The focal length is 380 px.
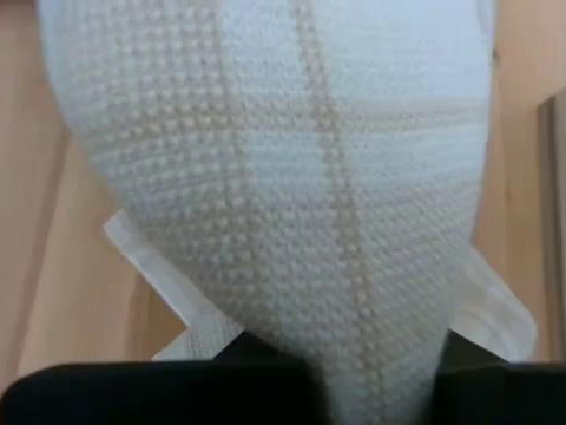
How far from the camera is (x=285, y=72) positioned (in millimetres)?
61

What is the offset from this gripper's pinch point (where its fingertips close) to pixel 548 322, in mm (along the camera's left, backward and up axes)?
(-148, -117, -48)

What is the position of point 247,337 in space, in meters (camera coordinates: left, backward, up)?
(0.006, -0.065, -0.021)

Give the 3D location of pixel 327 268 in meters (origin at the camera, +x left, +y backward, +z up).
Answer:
(-0.007, -0.060, -0.009)

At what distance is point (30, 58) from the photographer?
0.770 feet

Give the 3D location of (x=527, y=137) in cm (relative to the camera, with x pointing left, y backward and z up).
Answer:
(-16.8, -25.5, 5.1)

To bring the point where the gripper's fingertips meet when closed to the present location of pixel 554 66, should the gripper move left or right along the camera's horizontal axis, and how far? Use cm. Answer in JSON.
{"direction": "right", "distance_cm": 18.4}

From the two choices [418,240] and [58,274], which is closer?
[418,240]

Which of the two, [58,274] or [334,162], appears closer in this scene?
[334,162]

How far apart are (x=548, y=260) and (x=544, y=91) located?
0.122 m

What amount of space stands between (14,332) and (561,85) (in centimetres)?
38.0

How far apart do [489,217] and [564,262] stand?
51 mm

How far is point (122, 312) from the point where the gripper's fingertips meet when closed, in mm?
146

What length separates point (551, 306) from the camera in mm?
227

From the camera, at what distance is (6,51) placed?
0.768 feet

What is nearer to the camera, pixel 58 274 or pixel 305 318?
pixel 305 318

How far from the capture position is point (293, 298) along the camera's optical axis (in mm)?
60

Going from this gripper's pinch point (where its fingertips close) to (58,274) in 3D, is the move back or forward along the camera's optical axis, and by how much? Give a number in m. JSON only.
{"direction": "forward", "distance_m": 0.101}

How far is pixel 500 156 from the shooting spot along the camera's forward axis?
25.0 centimetres

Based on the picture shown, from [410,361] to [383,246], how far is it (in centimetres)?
1.8

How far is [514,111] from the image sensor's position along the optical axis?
0.259m

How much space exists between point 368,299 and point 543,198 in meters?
0.243

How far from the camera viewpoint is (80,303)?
207mm

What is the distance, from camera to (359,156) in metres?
0.062
